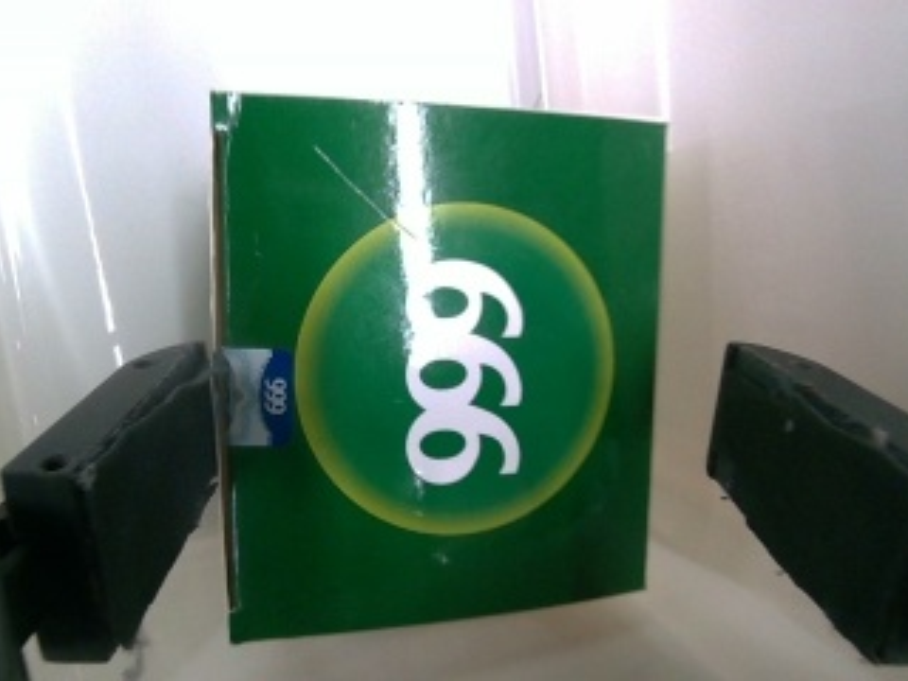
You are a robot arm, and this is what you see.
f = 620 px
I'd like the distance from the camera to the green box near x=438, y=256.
3.4in.
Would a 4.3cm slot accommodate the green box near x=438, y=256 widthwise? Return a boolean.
False
